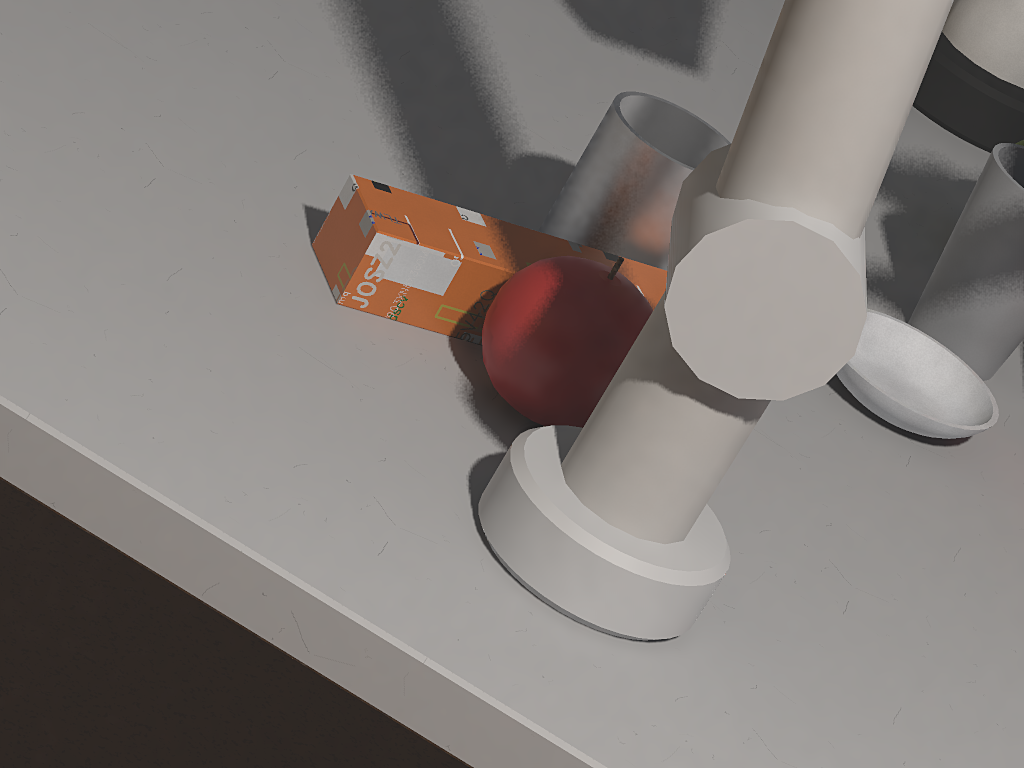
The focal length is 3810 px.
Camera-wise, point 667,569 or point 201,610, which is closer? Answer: point 667,569
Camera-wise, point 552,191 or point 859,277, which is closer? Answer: point 859,277
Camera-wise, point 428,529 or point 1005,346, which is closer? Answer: point 428,529
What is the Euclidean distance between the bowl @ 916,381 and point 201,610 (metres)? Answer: 0.9
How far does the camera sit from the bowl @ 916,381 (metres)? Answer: 1.8
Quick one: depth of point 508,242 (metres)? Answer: 1.6
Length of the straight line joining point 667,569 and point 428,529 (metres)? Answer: 0.1
